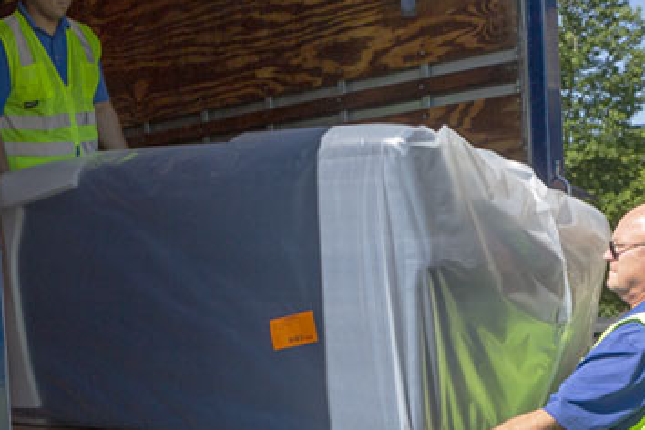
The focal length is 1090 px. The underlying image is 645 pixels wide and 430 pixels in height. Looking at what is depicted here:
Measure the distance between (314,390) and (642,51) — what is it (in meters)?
37.6

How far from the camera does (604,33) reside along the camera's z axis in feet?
124

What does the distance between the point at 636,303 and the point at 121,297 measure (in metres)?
1.37

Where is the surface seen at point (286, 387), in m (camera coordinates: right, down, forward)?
(-0.09, 0.42, 2.67)

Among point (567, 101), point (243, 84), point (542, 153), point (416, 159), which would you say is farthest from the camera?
point (567, 101)

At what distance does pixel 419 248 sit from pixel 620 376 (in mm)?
559

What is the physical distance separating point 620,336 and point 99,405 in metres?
1.42

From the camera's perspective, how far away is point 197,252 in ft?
9.20

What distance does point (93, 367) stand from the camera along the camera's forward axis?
9.96ft

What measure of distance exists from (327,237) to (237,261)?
265 millimetres

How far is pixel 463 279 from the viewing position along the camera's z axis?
105 inches

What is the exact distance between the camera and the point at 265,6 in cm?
489

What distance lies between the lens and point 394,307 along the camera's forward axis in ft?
8.21

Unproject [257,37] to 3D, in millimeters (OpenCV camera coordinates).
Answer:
(-291, -795, 4930)

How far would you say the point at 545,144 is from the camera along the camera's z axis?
3.99 metres

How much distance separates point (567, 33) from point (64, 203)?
36.4 m

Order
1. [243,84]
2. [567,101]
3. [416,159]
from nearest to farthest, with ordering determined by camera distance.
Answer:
[416,159]
[243,84]
[567,101]

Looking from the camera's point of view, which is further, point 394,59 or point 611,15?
point 611,15

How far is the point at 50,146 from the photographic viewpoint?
3.78 m

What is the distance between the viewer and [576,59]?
36931 millimetres

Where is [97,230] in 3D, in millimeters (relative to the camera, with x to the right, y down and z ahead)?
(-624, 43, 3016)

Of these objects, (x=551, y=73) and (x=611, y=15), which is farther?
(x=611, y=15)

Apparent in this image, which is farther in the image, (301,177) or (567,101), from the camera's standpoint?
(567,101)
